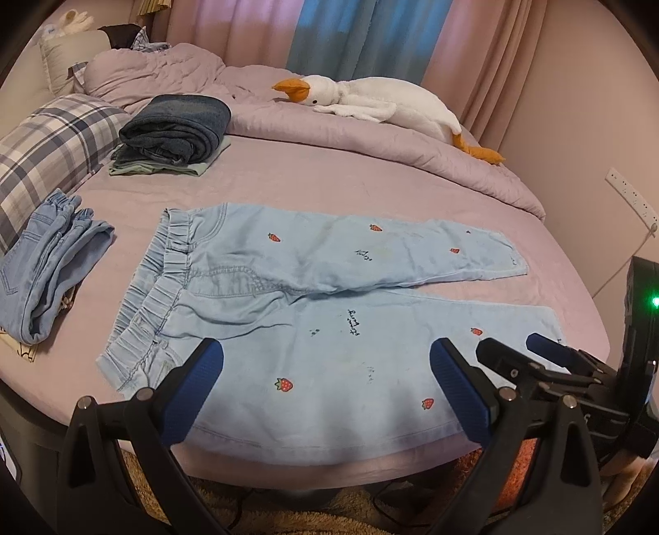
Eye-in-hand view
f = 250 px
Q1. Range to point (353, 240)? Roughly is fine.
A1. 34 cm

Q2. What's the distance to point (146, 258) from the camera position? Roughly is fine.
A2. 23 cm

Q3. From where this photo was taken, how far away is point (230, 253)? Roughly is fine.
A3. 27 cm

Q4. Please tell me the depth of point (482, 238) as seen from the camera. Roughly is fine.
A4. 49 cm

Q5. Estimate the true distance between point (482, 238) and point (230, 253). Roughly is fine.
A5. 51 cm

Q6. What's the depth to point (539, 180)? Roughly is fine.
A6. 107 cm

